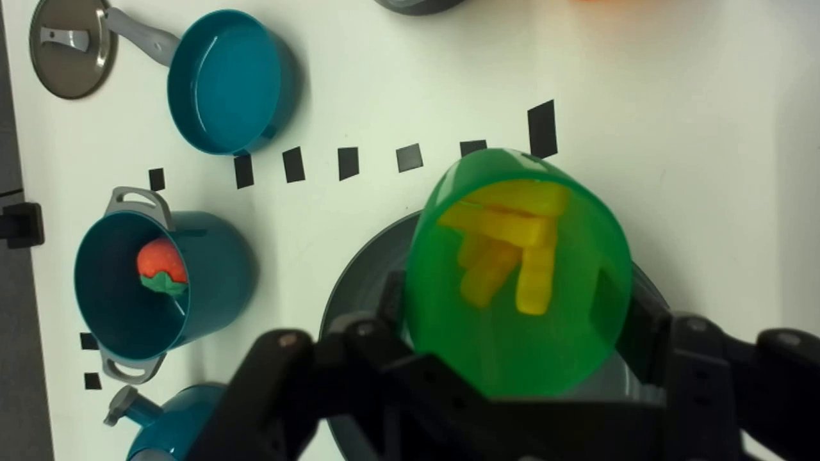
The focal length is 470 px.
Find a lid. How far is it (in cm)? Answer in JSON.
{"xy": [76, 61], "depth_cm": 44.8}
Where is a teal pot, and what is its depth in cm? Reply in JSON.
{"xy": [221, 269], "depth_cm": 37.0}
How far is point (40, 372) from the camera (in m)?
0.893
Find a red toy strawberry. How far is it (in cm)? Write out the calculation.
Pixel: (158, 257)
Edge pixels: (151, 241), (169, 296)
Span in the image = sqrt((169 - 151)^2 + (296 - 241)^2) = 58 px
Real span ≈ 4.8 cm
Distance from the camera = focal length * real span / span in the image = 470 * 4.8 / 58 = 38.9 cm
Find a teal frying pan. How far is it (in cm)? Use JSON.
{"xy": [228, 84], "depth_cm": 39.8}
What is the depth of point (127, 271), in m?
0.400
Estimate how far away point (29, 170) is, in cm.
49.1
